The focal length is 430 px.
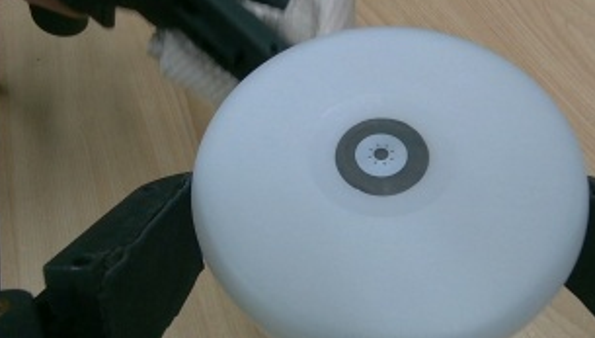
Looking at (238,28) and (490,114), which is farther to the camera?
(238,28)

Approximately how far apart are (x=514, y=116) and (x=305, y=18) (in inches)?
2.99

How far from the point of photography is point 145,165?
25.3 centimetres

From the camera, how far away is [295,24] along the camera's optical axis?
0.428 feet

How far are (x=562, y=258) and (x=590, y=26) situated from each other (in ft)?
0.882

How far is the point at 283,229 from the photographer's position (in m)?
0.069

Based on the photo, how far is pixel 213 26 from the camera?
130 millimetres

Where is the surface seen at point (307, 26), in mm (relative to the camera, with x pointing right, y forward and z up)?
(3, 130, 44)

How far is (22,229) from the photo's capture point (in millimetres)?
243

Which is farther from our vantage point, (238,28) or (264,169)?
(238,28)

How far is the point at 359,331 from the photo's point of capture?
58 millimetres

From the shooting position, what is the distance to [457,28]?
0.273m

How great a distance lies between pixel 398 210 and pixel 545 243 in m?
0.023

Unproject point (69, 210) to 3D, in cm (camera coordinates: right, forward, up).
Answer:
(-12.4, 24.4, -2.2)

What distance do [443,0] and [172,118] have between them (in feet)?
0.661

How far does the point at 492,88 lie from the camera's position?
0.077 meters

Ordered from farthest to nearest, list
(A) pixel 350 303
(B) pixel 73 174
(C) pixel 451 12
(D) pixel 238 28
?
(C) pixel 451 12 > (B) pixel 73 174 > (D) pixel 238 28 > (A) pixel 350 303
